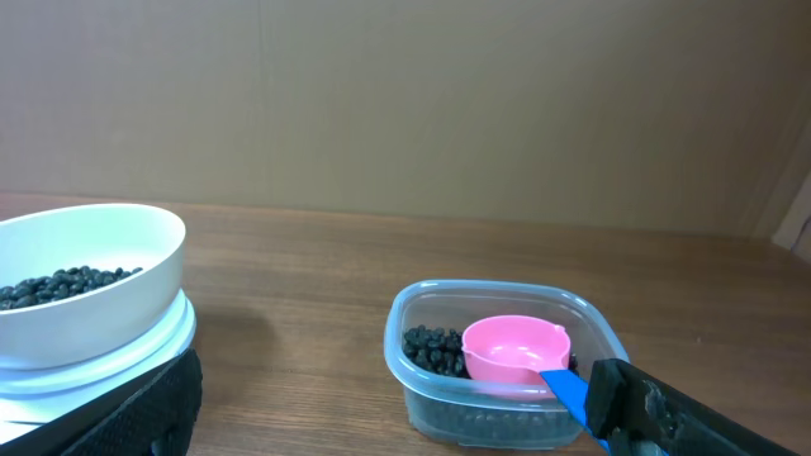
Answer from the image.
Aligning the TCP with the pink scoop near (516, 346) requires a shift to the right.
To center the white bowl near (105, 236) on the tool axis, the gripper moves 0.275 m left and 0.093 m down.
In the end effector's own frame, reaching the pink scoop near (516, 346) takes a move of 0.087 m right, 0.142 m down and 0.177 m forward.
